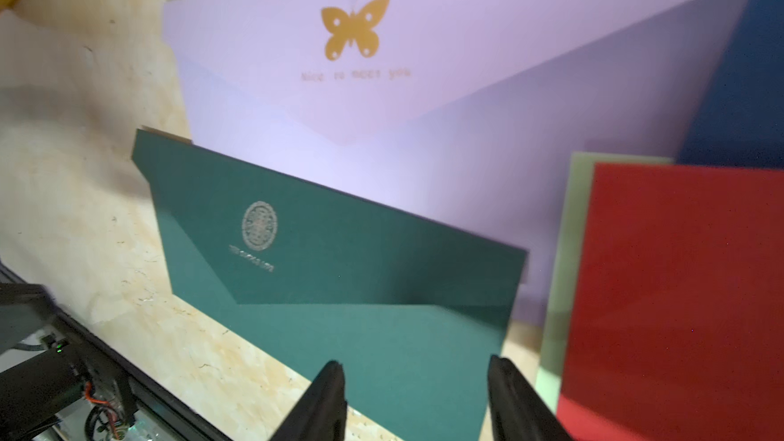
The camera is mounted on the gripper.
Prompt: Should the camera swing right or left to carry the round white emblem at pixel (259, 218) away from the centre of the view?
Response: Right.

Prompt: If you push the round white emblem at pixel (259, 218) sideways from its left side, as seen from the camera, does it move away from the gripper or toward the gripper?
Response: Toward the gripper.

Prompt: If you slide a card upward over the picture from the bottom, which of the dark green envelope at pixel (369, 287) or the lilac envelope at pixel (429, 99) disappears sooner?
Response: The dark green envelope.

